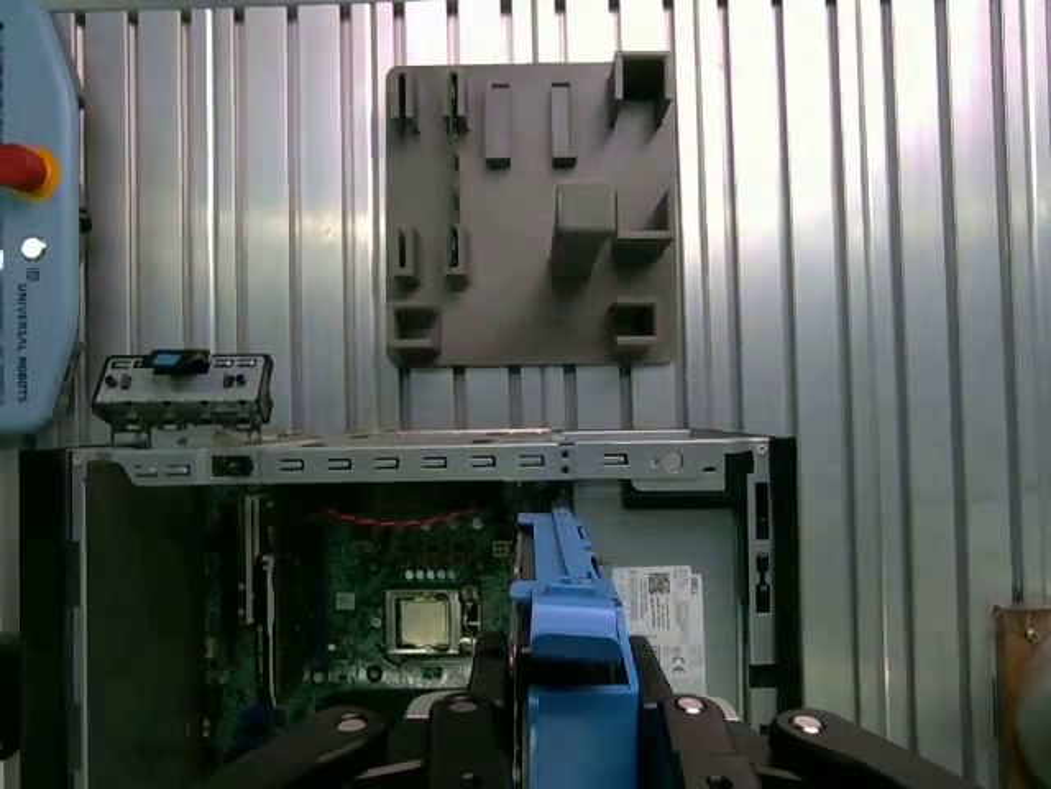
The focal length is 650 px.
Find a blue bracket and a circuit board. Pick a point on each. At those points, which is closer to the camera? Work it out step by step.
Blue bracket: pixel (582, 727), depth: about 12.1 cm
Circuit board: pixel (358, 600), depth: about 44.9 cm
Comparison: 12.1 < 44.9
Closer: blue bracket
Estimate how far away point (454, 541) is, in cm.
44.9
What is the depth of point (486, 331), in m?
0.462
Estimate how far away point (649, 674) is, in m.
0.133
